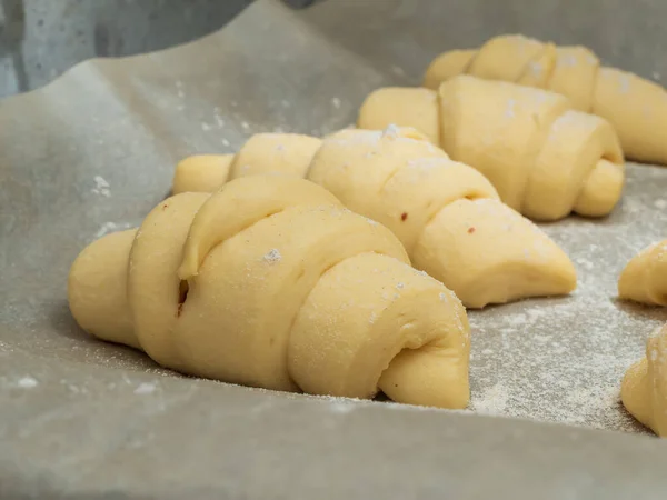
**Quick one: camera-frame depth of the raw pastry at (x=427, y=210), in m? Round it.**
0.34 m.

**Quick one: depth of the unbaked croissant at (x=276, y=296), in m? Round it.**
0.28 m.

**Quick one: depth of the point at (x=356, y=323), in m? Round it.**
0.28 m.

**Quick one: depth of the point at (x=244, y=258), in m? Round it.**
0.29 m.

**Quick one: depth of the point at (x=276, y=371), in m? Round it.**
0.29 m.

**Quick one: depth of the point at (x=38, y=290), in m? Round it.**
0.35 m.

